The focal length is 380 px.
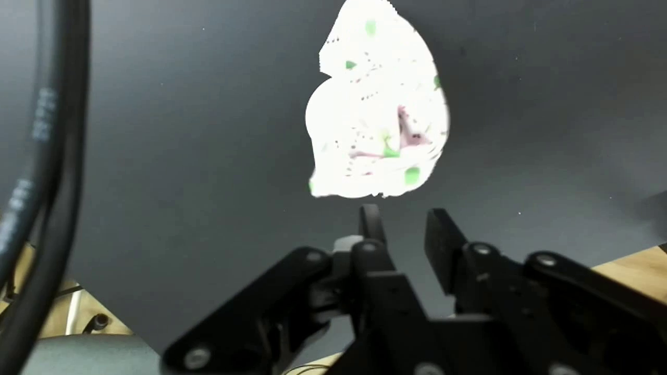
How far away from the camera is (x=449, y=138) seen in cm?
41.2

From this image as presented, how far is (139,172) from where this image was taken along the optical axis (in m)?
0.43

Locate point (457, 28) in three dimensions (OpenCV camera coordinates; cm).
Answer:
(11.3, -15.0, 35.6)

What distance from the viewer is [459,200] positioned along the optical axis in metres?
0.45

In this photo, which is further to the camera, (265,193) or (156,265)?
(156,265)

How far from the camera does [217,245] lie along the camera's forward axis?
48.3cm

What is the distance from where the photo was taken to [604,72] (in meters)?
0.38

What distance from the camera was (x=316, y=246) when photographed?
1.594 ft

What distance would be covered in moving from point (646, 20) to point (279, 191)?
398 mm

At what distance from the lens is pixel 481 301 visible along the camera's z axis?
0.11m

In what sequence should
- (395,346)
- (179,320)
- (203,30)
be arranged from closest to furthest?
(395,346)
(203,30)
(179,320)

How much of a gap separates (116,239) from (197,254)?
10.0 centimetres

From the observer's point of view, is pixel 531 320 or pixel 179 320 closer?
pixel 531 320

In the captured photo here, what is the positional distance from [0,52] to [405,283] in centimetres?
45.4

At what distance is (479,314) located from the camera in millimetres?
104

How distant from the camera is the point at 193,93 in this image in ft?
1.26

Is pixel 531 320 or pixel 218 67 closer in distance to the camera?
pixel 531 320

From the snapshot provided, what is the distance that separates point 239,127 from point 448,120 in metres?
0.22

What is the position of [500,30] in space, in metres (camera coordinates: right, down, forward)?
(0.154, -0.148, 0.358)

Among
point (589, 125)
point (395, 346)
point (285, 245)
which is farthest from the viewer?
point (285, 245)

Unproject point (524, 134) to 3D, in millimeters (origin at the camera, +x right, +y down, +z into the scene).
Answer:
(203, -59, 410)

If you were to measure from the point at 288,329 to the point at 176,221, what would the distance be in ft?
1.30

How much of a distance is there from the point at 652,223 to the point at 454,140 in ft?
0.94
